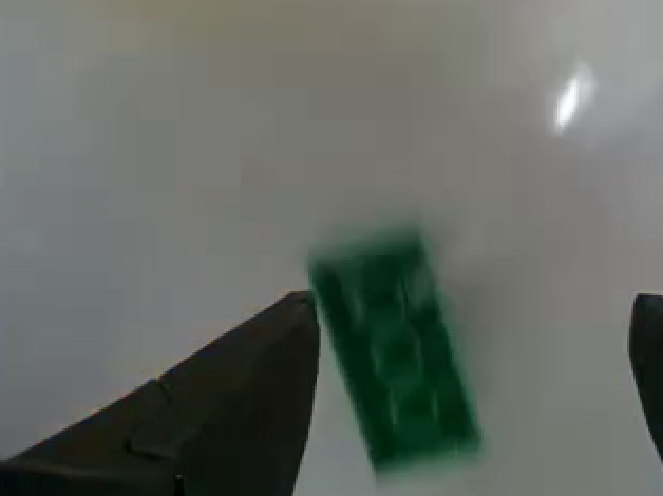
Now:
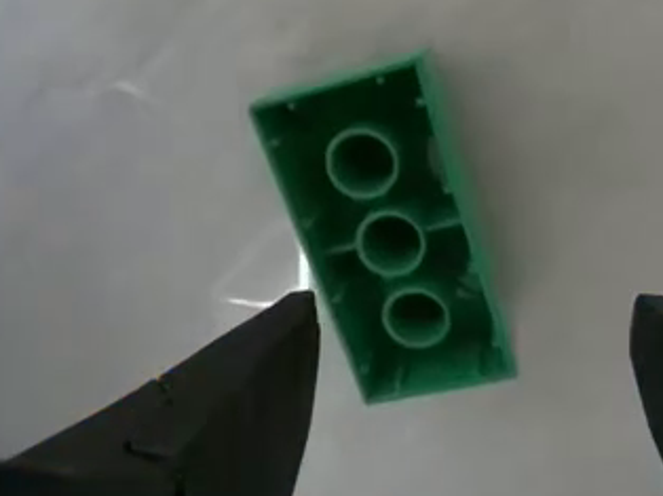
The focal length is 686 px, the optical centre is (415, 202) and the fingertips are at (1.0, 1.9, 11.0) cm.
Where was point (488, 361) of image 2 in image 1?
[465, 442]
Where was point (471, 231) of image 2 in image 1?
[454, 346]
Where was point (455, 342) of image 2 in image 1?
[440, 431]
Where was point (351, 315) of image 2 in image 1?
[365, 410]
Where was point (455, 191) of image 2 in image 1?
[444, 321]
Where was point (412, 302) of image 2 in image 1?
[409, 401]
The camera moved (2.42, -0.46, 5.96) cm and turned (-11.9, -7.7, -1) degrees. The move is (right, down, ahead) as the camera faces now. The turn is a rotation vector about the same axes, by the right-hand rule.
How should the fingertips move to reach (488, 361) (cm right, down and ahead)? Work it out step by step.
In image 1: (465, 442)
Lens distortion: small
Without the rotation = (465, 442) rotated by (11.9, 7.7, 1) degrees = (552, 295)
Disparity in y = 295 − 361 = -66 px
Pixels from centre = 295 − 202 = 93 px
Depth = (focal length × move down − pixels from centre × move ahead) / disparity = (686 × (-0.46) − 93 × 5.96) / (-66) = (-315.56 − 554.28) / (-66) = -869.84 / (-66) = 13.2 cm
Right of the camera = (x − centre x) × depth / focal length = (488 − 415) × 13.2 / 686 = 1.4 cm
Down from the camera = (y − centre y) × depth / focal length = (361 − 202) × 13.2 / 686 = 3.1 cm
From the fingertips = (right, down, depth) − fingertips = (1.4, 3.1, 13.2) − (1.0, 1.9, 11.0) = (0.4, 1.2, 2.2) cm
Between the fingers? no
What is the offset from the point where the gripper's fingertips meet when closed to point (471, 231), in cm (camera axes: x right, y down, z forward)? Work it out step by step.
In image 1: (454, 346)
Lens distortion: small
Without the rotation = (454, 346) rotated by (11.9, 7.7, 1) degrees = (545, 204)
Disparity in x = 545 − 471 = 74 px
Pixels from centre = 545 − 415 = 130 px
Depth = (focal length × move right − pixels from centre × move ahead) / disparity = (686 × 2.42 − 130 × 5.96) / 74 = (1660.12 − 774.8) / 74 = 885.32 / 74 = 12.0 cm
Right of the camera = (x − centre x) × depth / focal length = (471 − 415) × 12.0 / 686 = 1.0 cm
Down from the camera = (y − centre y) × depth / focal length = (231 − 202) × 12.0 / 686 = 0.5 cm
From the fingertips = (right, down, depth) − fingertips = (1.0, 0.5, 12.0) − (1.0, 1.9, 11.0) = (0.0, -1.4, 1.0) cm
Between the fingers? maybe
